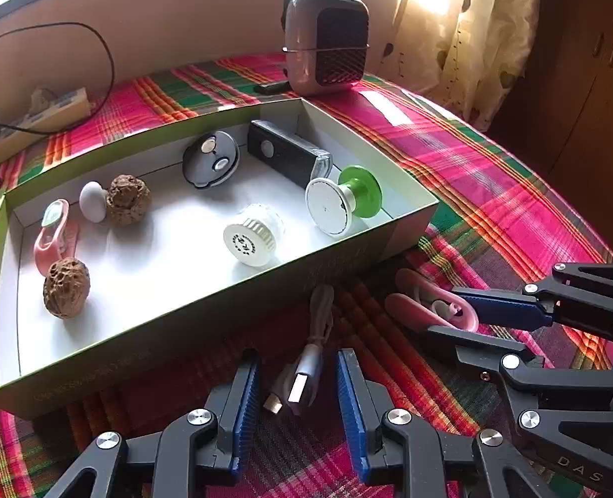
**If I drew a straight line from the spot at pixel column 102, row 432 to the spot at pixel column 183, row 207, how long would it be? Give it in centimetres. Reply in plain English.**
The spot at pixel column 102, row 432 and the spot at pixel column 183, row 207 are 13.6 centimeters apart.

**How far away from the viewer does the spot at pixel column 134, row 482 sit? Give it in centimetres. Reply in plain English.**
From the viewpoint of this photo, the spot at pixel column 134, row 482 is 5.5 centimeters away.

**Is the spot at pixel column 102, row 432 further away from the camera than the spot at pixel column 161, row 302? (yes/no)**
no

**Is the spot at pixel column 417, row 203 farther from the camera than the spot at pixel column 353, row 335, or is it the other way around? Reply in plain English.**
Of the two, the spot at pixel column 417, row 203 and the spot at pixel column 353, row 335, the farther is the spot at pixel column 417, row 203.

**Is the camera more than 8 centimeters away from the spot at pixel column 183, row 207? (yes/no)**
yes

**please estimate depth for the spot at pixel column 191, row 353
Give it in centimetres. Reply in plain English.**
The depth at the spot at pixel column 191, row 353 is 12.2 centimeters.

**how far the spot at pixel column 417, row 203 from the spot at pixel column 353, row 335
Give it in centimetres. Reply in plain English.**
The segment joining the spot at pixel column 417, row 203 and the spot at pixel column 353, row 335 has a length of 8.7 centimeters.

